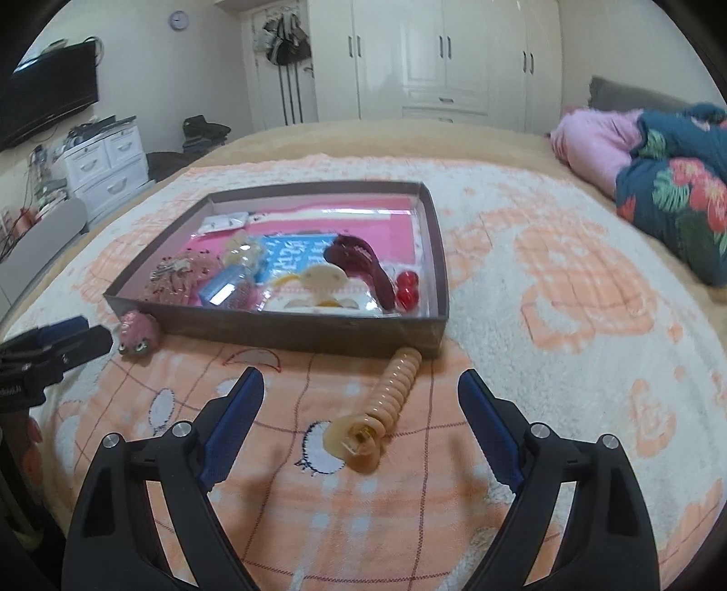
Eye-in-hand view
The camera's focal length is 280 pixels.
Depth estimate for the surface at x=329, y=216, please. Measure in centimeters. Estimated at 32.3 centimeters.
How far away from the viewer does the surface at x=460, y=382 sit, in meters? About 0.107 meters.
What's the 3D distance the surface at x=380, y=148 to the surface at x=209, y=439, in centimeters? Best guess: 71.2 centimeters.
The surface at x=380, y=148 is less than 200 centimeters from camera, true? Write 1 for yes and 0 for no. 1
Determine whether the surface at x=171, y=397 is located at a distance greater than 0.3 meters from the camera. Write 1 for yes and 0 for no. 0
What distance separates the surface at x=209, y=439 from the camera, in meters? It's roughly 0.065 meters from the lens.
